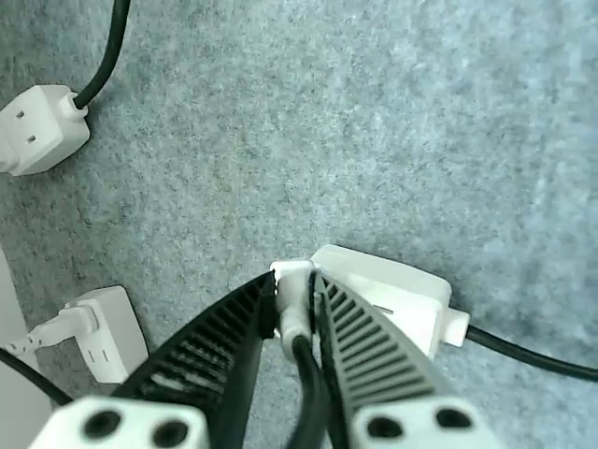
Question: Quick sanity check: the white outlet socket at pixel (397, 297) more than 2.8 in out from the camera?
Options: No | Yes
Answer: Yes

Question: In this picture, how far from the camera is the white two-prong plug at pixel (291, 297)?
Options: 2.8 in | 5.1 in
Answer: 5.1 in

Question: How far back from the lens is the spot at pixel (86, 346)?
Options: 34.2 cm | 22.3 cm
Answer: 22.3 cm

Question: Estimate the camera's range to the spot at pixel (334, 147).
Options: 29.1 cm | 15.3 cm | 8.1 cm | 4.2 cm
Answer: 15.3 cm

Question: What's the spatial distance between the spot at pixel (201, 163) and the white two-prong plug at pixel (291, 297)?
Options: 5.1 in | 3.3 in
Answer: 3.3 in

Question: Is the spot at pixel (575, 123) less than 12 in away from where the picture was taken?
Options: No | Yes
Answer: Yes

